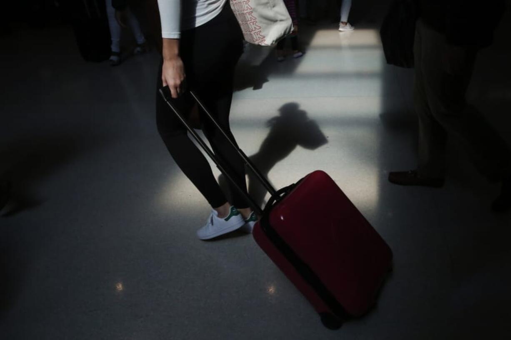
Input: What's the actual width across the hard-shell suitcase at (316, 239) (feet)? No need to be exact. Format: JSON
Output: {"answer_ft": 1}
Input: 1.8 ft of clearance, enough for the black leggings at (216, 95)? Format: JSON
Output: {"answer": true}
Input: How long is the hard-shell suitcase at (316, 239) please (feet)? No need to be exact. Format: JSON
Output: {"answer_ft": 4}
Input: What's the distance from my viewpoint to the hard-shell suitcase at (316, 239) (feet)? No need to be exact. Format: JSON
Output: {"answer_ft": 6}
Input: Distance of the brown loafer shoe at (414, 179) from the lens (feet)? No need to be exact. Format: JSON
Output: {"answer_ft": 9}
Input: Could you tell me how long the brown loafer shoe at (414, 179) is in the real world (feet)? No need to be exact. Format: JSON
Output: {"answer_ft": 1}
Input: camera to the black leggings at (216, 95) distance pls
Measure in feet. No need to be exact. Format: JSON
Output: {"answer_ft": 7}
